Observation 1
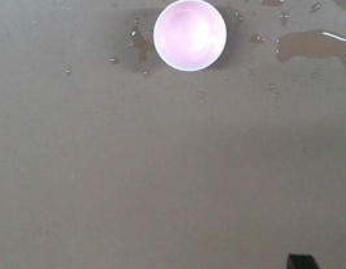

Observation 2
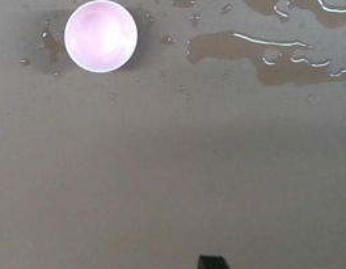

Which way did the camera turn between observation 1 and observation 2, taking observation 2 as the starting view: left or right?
left
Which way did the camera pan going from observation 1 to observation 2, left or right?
right
